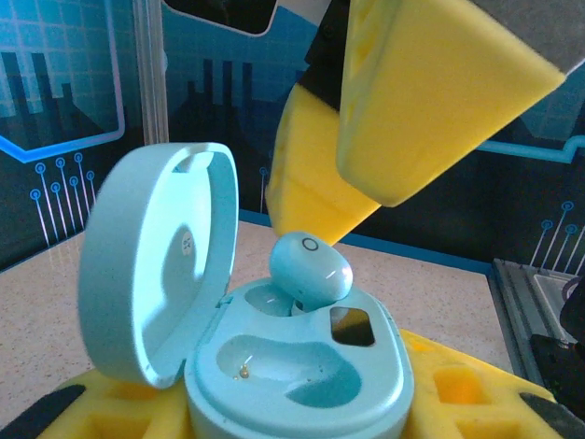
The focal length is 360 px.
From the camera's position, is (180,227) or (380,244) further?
(380,244)

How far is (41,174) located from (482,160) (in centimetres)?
73.7

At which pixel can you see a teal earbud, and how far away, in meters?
(311, 267), 0.083 meters

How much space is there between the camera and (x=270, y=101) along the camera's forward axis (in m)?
0.702

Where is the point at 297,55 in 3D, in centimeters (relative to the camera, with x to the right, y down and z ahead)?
(0.9, -29.6, 65.3)

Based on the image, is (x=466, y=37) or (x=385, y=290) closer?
(x=466, y=37)

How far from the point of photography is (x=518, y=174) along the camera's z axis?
61.0 centimetres

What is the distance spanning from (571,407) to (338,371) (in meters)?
0.464

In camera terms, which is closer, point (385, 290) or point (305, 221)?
point (305, 221)

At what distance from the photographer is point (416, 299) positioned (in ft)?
1.797

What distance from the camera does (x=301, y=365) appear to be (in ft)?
0.213

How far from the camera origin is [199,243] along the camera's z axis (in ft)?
0.297

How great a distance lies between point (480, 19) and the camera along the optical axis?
6.0 cm

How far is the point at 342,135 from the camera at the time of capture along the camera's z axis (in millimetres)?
74

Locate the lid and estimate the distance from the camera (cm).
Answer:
(155,265), 7.0 cm

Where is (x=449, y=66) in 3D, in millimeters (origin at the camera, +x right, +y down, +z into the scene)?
(27, -26, 62)

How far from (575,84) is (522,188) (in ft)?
0.563

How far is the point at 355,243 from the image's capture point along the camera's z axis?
2.336 feet

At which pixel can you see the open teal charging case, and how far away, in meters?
[304,377], 0.064 meters
